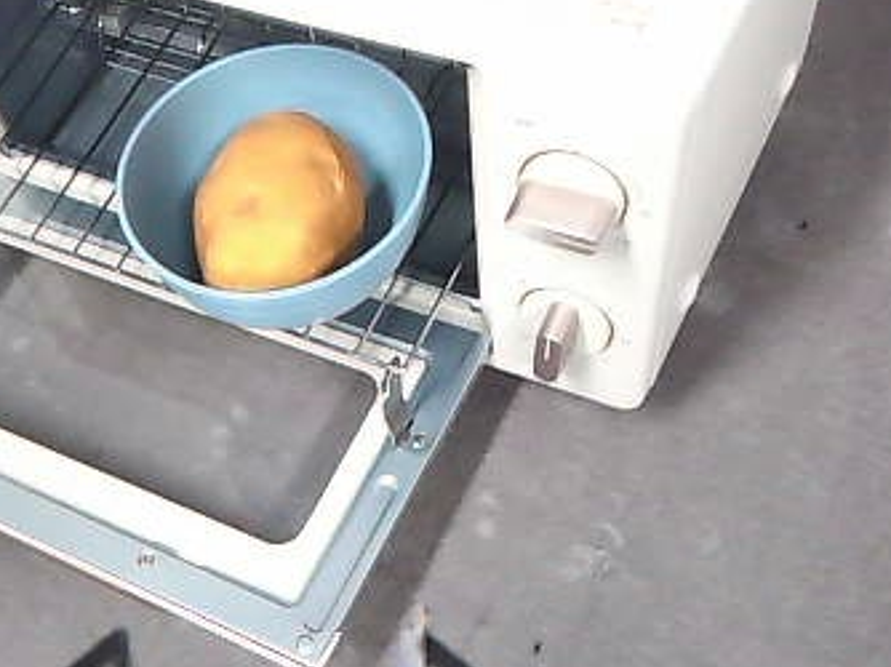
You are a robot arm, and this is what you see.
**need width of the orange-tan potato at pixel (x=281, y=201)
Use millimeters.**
69mm, roughly.

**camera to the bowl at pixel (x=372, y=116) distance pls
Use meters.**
Somewhere near 0.465m.

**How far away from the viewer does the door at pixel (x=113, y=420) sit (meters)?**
Somewhere near 0.573m.

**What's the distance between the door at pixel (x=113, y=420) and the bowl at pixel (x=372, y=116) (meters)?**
My estimate is 0.196m.

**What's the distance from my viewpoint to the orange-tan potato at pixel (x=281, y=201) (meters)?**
Estimated at 0.454m.

